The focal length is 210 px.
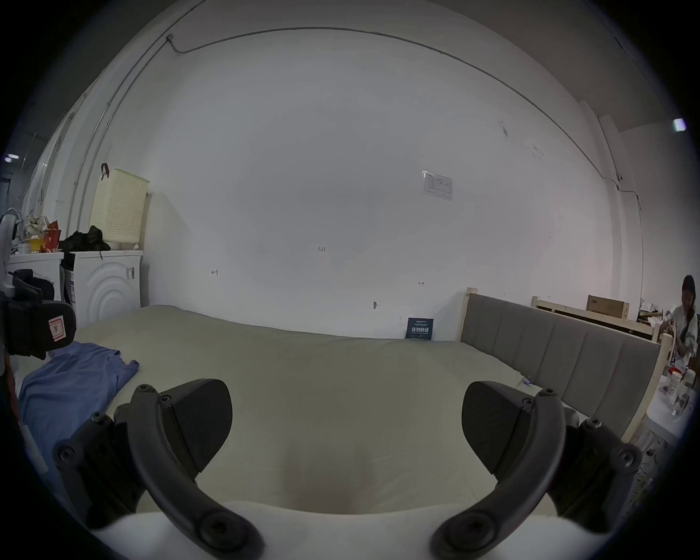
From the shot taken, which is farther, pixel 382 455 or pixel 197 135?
pixel 197 135

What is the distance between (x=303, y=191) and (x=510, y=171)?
5.457 feet

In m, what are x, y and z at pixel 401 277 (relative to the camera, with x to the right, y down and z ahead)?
(0.302, -0.019, 1.203)

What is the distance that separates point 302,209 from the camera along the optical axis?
3.655ft

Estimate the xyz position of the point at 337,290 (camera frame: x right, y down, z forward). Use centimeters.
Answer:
(-7.4, 5.4, 117.0)

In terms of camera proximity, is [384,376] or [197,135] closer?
[384,376]

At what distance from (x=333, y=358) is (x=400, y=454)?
52.2 cm

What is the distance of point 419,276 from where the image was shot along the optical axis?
1.214 m

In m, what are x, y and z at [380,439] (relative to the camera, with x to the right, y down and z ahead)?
(0.072, 0.375, 0.392)

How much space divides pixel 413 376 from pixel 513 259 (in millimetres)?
1288

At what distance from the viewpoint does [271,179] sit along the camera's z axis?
1.078 m

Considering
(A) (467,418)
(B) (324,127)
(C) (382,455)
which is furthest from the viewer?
(B) (324,127)

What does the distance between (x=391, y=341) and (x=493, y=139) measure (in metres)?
1.812

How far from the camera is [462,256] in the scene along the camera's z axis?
1233 mm

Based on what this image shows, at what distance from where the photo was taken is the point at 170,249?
40.96 inches

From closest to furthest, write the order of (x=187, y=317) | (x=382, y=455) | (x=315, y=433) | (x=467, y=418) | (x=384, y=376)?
(x=467, y=418) < (x=382, y=455) < (x=315, y=433) < (x=384, y=376) < (x=187, y=317)

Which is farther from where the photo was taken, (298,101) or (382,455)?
(298,101)

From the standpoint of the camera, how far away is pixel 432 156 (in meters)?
1.159

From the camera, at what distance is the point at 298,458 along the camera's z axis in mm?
310

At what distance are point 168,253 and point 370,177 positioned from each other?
1.420 m

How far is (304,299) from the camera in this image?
115.5 cm

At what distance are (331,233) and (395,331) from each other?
0.697m

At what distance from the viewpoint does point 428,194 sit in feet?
3.869
